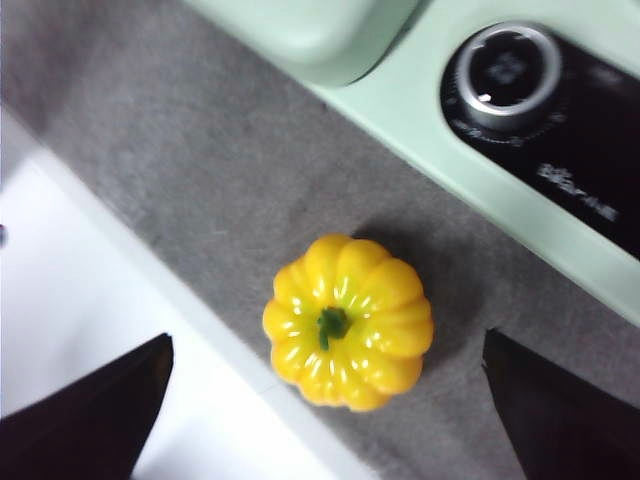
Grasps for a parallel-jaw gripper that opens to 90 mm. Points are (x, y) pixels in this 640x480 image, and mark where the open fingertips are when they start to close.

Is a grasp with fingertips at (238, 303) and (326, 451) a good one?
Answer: No

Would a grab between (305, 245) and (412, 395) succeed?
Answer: Yes

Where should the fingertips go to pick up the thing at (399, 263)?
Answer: [[316, 234], [389, 403]]

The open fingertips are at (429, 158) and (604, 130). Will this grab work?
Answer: No

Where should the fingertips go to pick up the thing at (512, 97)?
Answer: [[425, 95], [598, 62]]

